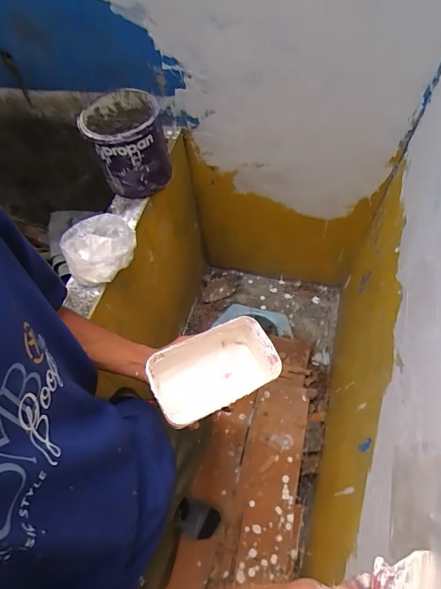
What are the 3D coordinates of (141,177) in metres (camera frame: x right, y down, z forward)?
(-0.190, -0.282, 0.852)

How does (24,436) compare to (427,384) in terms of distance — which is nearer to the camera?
(24,436)

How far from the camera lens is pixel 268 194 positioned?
3.907 ft

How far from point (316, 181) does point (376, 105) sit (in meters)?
0.266

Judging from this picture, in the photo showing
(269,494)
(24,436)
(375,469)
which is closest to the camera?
(24,436)

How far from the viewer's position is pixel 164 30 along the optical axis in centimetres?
81.6

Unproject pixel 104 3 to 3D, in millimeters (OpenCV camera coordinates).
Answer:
(-259, -650, 790)

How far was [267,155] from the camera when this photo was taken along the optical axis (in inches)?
41.31

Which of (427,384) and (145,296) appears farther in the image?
(145,296)

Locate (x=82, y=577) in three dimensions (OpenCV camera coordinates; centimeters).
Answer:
(-14.8, 30.4, 38.0)

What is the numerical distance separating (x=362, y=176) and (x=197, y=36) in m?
0.570

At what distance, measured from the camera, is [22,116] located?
3.755 feet

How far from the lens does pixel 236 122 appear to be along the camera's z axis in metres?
0.978

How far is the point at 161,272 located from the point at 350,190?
626 mm

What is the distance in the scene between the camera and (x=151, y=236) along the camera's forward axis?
3.208 ft

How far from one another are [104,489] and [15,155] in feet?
4.320

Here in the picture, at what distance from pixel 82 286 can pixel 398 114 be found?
863 mm

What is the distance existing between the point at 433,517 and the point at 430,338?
24.7 centimetres

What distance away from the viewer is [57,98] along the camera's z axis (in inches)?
41.44

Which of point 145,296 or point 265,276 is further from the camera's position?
point 265,276

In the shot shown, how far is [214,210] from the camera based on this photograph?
1323 millimetres

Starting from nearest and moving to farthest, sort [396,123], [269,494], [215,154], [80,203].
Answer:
[396,123]
[215,154]
[269,494]
[80,203]

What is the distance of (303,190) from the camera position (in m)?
1.131
